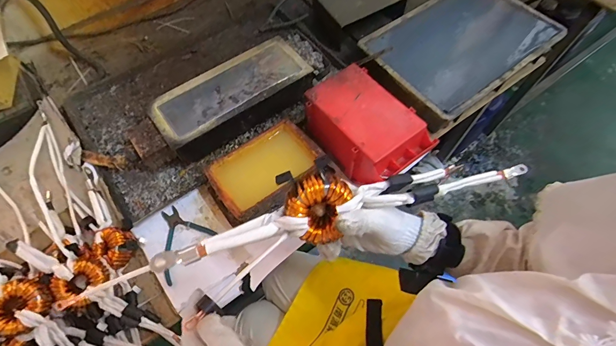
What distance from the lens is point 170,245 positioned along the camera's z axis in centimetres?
62.0

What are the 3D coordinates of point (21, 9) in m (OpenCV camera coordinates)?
(-0.717, -0.409, 0.803)

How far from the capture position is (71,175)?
68.7 cm

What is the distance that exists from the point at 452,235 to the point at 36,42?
1112 millimetres

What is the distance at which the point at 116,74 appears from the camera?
826mm

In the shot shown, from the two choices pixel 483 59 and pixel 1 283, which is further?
pixel 483 59

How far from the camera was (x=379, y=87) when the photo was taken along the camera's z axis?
25.18 inches

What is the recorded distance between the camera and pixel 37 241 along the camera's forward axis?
2.069 ft

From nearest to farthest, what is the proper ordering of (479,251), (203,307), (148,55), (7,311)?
(203,307), (479,251), (7,311), (148,55)

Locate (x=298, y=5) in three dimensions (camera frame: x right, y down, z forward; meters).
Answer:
(-0.029, -0.519, 0.991)

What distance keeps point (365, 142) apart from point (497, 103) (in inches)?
44.09

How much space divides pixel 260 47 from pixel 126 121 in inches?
14.24

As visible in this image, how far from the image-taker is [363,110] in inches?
24.49

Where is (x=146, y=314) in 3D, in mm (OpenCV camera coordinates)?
(-279, 245, 553)

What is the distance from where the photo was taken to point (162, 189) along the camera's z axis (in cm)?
66.9

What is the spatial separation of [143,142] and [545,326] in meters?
0.667

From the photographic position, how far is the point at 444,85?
125.0 cm

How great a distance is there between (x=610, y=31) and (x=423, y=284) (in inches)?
96.31

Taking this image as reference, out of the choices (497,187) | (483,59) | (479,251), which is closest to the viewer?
(479,251)

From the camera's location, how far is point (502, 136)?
1763 mm

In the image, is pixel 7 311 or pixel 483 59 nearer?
pixel 7 311

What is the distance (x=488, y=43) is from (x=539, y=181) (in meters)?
0.886

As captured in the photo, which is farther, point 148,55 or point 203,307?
point 148,55
